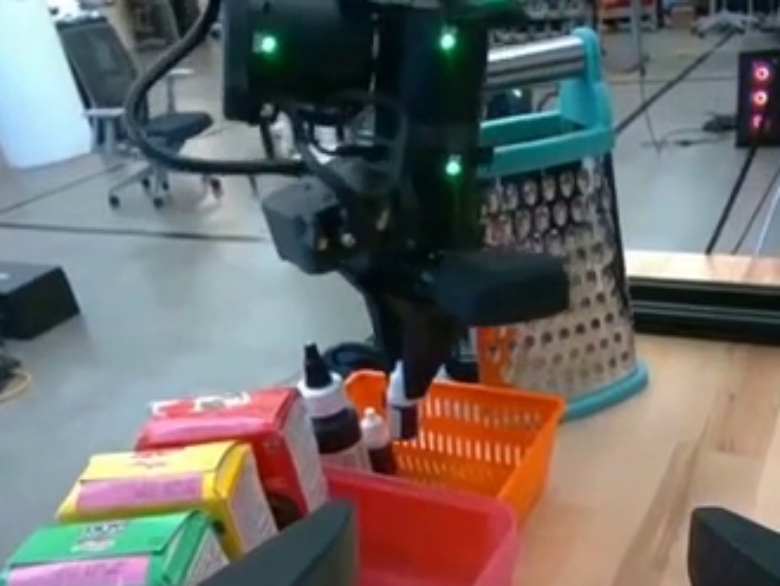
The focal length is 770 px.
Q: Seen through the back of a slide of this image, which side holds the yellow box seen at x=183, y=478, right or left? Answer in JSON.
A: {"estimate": "right"}
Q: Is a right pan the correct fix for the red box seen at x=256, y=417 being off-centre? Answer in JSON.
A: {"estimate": "no"}
